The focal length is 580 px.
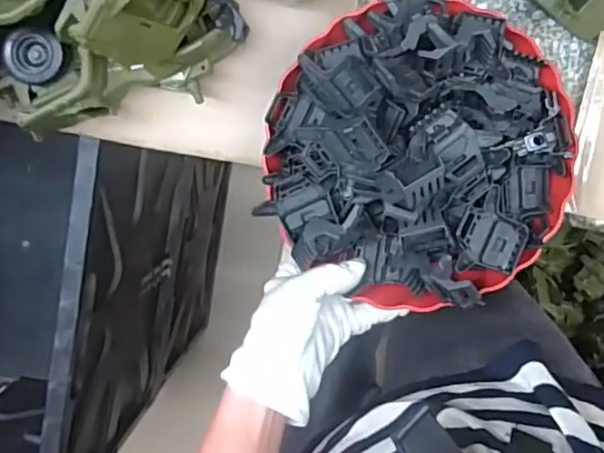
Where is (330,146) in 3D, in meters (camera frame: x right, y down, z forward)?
(0.022, -0.059, 0.413)

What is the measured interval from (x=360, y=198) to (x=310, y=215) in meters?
0.047

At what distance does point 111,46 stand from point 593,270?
0.802 m

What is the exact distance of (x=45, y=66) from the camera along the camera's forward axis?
439mm

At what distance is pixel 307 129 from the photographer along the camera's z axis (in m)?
0.404

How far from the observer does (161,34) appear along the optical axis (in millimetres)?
387

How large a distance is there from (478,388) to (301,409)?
13.6 centimetres

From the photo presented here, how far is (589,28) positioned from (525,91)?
69 mm

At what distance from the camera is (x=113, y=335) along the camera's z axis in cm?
72.2

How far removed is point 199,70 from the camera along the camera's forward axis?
45.8 cm

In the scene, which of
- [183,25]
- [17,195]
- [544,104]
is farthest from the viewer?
[17,195]

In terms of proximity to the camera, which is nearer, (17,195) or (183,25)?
(183,25)

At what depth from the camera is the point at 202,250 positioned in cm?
109.1

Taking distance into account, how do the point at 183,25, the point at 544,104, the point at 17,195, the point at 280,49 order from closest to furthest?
the point at 183,25
the point at 544,104
the point at 280,49
the point at 17,195

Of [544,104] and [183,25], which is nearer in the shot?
[183,25]

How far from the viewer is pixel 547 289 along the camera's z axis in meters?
0.902

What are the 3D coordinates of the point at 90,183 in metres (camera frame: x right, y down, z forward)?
(-0.194, -0.043, 0.568)

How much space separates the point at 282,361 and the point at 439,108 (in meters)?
0.218

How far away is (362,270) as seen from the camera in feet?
1.522

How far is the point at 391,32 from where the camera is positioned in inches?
16.61

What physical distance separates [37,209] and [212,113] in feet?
1.613

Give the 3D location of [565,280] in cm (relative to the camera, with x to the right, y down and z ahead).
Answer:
(44.1, 8.9, 93.9)
